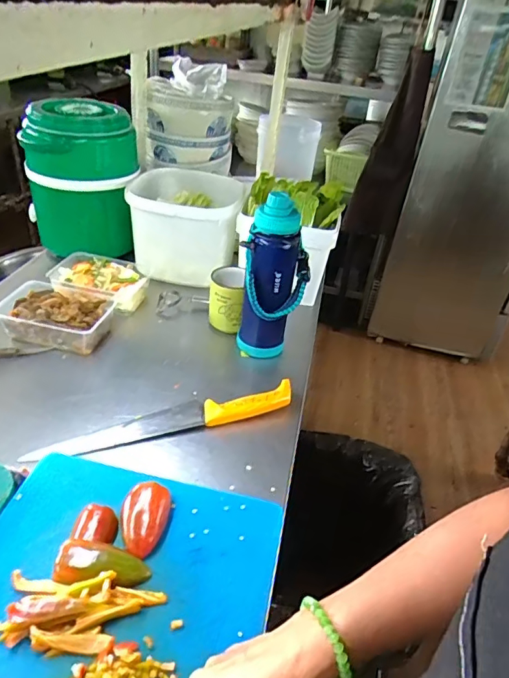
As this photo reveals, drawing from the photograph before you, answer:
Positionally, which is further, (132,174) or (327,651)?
(132,174)

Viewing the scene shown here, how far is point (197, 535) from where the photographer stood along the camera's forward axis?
1.728 feet

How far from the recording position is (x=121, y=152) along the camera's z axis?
3.143 ft

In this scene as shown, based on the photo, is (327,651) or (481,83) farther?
(481,83)

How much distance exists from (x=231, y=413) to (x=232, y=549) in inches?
7.95

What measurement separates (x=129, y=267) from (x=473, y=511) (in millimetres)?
740

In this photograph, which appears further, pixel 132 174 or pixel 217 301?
pixel 132 174

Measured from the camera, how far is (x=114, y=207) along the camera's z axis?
3.103ft

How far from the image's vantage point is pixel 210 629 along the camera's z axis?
453 mm

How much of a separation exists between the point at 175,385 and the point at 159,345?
12.7cm

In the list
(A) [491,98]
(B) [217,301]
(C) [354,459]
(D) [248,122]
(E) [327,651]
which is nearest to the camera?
(E) [327,651]

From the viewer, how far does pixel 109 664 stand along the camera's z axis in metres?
0.415

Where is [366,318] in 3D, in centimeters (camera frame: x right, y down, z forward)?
(54.3, -9.9, 235.4)

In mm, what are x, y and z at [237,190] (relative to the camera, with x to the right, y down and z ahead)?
(-37, -320, 1042)

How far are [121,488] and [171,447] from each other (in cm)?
10.1

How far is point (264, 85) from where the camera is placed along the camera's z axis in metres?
2.164

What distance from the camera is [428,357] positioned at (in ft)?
7.245

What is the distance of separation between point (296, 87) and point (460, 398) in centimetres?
151.7

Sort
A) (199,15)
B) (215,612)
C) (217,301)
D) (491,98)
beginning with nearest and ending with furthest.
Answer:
(199,15)
(215,612)
(217,301)
(491,98)

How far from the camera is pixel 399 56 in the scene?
2082mm

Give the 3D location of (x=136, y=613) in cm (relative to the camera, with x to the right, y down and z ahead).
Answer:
(-11.1, 25.9, 45.6)

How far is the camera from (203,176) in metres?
1.034

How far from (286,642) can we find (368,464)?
75.0 cm
